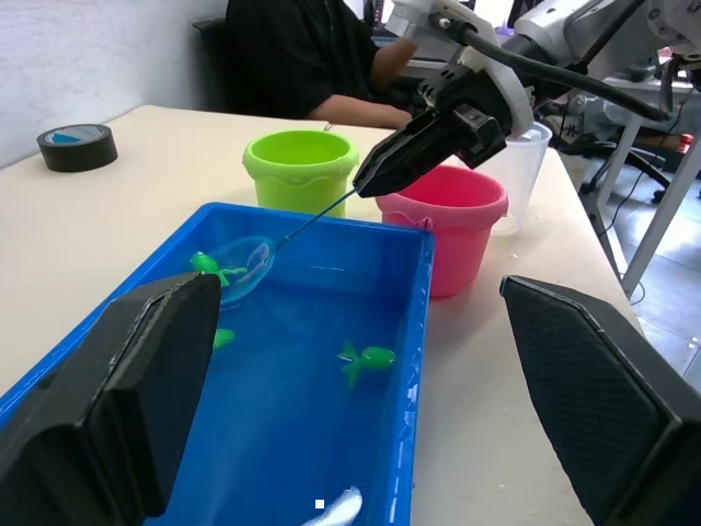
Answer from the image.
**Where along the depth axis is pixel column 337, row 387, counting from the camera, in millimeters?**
About 275 millimeters.

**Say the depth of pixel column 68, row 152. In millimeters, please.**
574 millimeters or so.

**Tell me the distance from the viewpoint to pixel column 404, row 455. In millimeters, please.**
Close to 183 millimeters.

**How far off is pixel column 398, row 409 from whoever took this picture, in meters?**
The depth is 0.199 meters.

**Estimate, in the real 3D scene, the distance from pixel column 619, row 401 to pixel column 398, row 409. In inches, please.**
Looks like 5.7 inches.

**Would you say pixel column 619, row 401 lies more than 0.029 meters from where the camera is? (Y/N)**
Y

